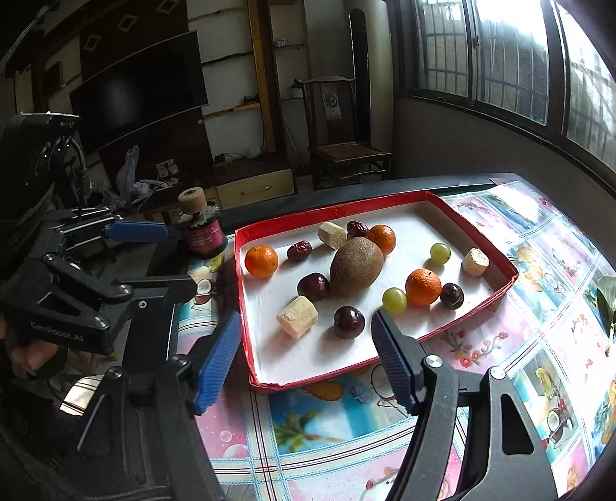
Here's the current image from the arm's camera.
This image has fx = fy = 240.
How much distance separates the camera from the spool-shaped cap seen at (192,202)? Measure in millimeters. 244
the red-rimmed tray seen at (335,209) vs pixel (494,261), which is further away red-rimmed tray seen at (335,209)
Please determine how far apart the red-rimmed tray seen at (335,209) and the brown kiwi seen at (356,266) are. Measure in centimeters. 12.1
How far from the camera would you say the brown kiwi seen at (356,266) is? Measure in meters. 0.208
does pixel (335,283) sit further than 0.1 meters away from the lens yep
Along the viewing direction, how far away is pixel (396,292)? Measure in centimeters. 19.7
